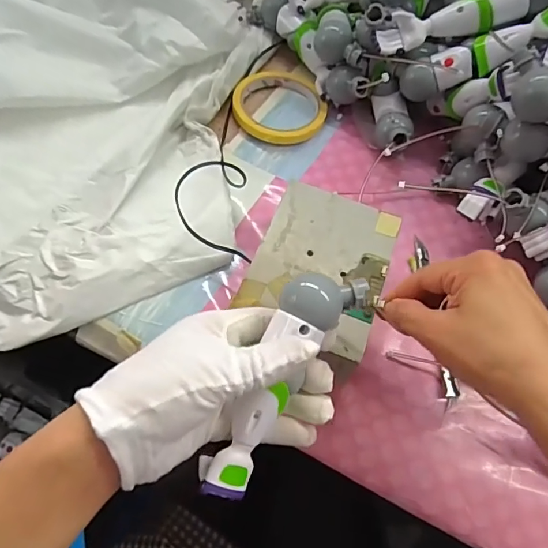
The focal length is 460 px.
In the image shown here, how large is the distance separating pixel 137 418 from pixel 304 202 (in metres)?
0.200

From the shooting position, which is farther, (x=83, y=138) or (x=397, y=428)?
(x=83, y=138)

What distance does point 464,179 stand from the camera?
1.345ft

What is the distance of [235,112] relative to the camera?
0.453 metres

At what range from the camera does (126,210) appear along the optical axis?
388 mm

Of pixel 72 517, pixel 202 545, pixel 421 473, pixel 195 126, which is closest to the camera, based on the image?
pixel 72 517

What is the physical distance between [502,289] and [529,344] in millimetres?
31

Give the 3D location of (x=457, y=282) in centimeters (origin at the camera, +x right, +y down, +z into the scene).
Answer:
(10.2, 0.5, 25.7)

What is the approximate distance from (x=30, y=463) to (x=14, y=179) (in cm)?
30.0

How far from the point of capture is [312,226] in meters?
0.339

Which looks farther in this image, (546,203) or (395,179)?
(395,179)

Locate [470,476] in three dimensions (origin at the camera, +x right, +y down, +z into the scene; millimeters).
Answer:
(135, 139, 314)

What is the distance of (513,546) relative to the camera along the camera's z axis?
11.97 inches

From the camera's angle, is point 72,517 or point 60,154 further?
point 60,154

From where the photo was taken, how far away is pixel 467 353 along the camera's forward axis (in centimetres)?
23.4

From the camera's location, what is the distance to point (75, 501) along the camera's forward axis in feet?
0.724

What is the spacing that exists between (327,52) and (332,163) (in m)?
0.104

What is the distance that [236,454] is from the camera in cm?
25.9

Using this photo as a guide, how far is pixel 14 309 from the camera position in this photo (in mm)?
374

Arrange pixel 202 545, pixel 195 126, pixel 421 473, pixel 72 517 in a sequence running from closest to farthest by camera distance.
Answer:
1. pixel 72 517
2. pixel 421 473
3. pixel 195 126
4. pixel 202 545

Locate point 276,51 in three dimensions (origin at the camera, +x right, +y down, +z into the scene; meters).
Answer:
(0.002, -0.248, 0.510)

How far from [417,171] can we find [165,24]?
0.287m

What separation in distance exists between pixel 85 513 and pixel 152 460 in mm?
44
